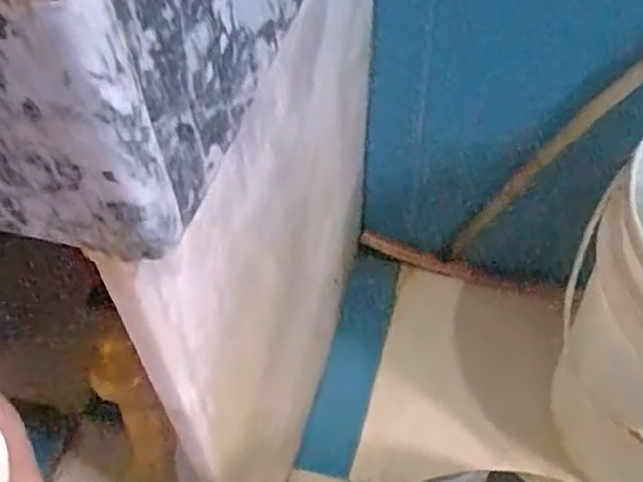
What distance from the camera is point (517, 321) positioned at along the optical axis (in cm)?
90.2

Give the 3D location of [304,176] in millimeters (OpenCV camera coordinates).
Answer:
(-11, -49, 559)

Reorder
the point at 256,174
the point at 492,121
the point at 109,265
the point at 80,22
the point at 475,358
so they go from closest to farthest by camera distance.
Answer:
the point at 80,22 < the point at 109,265 < the point at 256,174 < the point at 492,121 < the point at 475,358

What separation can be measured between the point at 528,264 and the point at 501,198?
4.38 inches

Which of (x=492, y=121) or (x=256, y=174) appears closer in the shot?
(x=256, y=174)

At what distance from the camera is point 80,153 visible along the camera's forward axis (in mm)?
240

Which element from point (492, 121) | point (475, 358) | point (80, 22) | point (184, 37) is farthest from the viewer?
point (475, 358)

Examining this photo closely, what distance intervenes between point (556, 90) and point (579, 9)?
0.085 metres

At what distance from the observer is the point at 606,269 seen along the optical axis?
0.603 metres

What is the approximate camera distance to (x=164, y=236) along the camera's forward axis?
0.896 ft

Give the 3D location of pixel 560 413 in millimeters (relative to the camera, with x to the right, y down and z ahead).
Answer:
(255, 184, 740)

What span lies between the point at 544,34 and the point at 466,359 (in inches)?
16.00

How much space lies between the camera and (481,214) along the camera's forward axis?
0.872 meters

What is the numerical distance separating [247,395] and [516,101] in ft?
1.440

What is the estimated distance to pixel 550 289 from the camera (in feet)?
2.942

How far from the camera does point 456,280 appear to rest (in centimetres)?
92.3

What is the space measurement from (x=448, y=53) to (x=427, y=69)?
27 millimetres

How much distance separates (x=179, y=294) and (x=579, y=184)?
619 mm

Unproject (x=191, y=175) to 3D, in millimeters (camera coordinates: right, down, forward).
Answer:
(-49, -25, 281)

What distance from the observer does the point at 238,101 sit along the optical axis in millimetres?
314

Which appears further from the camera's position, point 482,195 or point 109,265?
point 482,195

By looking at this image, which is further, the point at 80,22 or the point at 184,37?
the point at 184,37

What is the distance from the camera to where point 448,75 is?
755 mm
